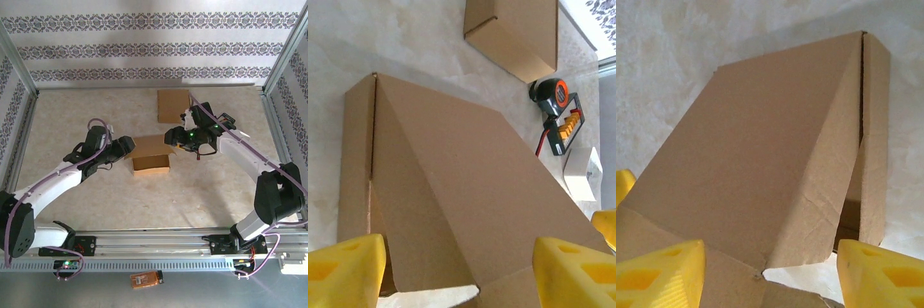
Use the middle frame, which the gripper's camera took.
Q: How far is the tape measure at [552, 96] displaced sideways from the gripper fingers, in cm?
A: right by 15 centimeters
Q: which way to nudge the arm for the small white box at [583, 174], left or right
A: right
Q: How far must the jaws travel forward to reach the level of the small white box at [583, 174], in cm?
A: 33 centimeters
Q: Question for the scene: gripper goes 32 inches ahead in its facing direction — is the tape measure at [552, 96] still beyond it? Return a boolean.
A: false
